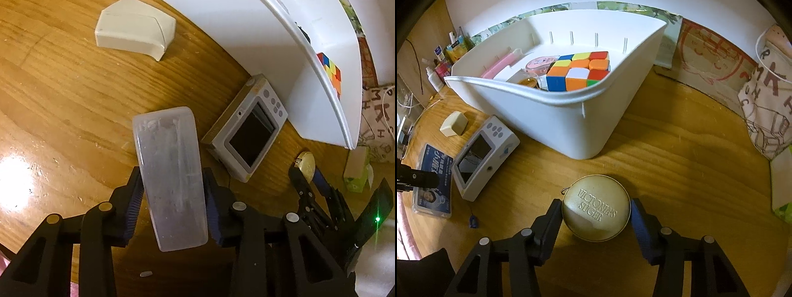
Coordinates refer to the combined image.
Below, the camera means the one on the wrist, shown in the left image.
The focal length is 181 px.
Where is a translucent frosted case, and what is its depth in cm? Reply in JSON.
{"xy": [170, 176], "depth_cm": 9.4}
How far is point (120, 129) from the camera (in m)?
0.14
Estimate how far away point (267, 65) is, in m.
0.14
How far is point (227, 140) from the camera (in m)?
0.14
